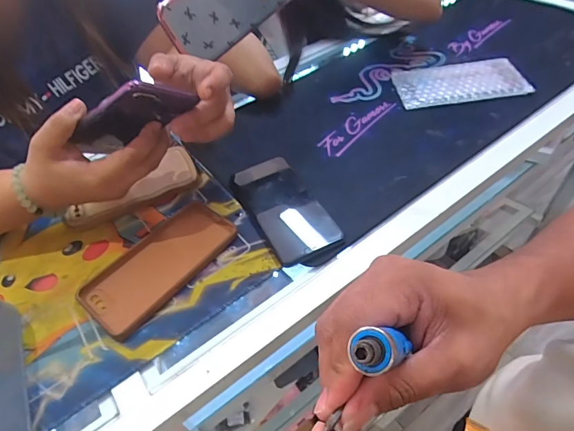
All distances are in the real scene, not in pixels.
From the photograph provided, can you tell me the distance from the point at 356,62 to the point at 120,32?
1.221ft

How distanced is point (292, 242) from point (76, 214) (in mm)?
250

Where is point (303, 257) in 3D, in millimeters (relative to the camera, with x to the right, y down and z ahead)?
(16, 42, 390)

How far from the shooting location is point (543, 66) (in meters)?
0.581

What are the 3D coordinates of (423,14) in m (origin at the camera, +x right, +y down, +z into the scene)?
(0.203, -0.298, 0.583)

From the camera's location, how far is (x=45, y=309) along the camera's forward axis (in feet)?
1.249

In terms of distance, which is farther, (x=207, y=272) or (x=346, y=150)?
(x=346, y=150)

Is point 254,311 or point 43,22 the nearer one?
point 254,311

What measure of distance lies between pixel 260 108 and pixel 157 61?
220 mm

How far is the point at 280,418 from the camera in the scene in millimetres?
730

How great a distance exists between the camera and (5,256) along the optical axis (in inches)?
16.84

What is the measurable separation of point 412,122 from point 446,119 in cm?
4.6

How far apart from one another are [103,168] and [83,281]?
0.405 feet

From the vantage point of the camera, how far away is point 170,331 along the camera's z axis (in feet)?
1.171

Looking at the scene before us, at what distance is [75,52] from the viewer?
572 millimetres

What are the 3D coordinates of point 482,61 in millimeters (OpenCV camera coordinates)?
(289, -227, 579)

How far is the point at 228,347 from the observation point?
0.344m

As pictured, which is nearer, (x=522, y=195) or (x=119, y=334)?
(x=119, y=334)

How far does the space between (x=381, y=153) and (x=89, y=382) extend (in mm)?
396

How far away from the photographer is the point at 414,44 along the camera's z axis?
681 mm

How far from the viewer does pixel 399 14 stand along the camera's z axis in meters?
0.568

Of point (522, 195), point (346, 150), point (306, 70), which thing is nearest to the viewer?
point (346, 150)

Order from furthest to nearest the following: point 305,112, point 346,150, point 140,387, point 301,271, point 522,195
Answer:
point 522,195 > point 305,112 > point 346,150 > point 301,271 > point 140,387
